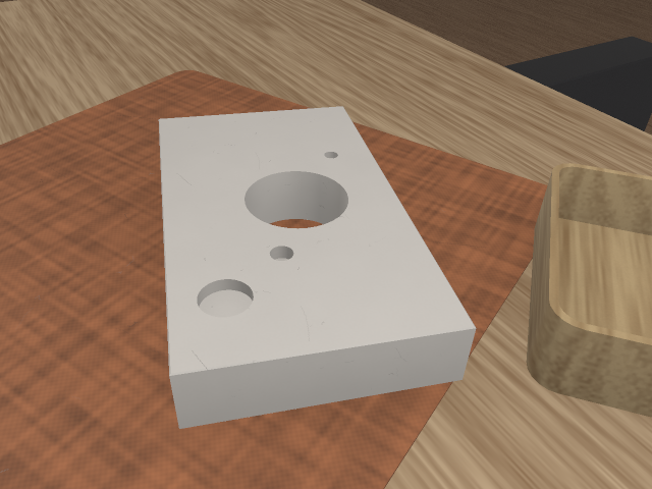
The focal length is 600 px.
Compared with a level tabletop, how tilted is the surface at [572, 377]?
90 deg
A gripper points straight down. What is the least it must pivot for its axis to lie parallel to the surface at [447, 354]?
0 deg
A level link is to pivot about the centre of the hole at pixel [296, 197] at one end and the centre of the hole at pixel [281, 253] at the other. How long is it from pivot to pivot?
3.9 cm
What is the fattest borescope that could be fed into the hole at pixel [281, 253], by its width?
0.9 cm
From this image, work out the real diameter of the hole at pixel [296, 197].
4.6 cm
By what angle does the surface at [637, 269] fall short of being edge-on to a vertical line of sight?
90 deg
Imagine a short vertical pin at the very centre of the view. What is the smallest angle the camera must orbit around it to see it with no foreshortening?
38 deg
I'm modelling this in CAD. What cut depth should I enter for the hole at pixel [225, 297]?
0.5 cm
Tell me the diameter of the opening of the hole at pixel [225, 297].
2.0 cm
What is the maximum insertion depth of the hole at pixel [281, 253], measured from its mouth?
0.6 cm
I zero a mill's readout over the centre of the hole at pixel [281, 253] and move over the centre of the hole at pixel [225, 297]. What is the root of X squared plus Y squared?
3.2 cm
